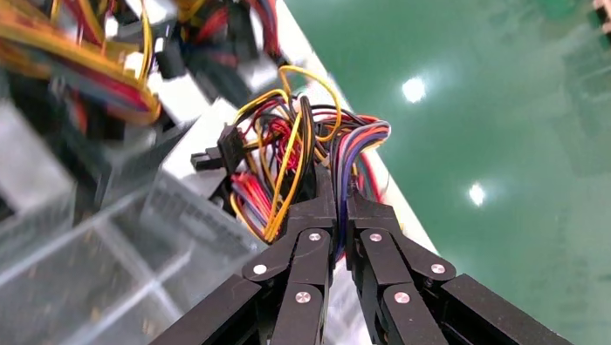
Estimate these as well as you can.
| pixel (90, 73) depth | 0.188 meters |
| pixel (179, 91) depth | 0.268 meters |
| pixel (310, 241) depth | 0.115 meters |
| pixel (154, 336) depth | 0.357 meters |
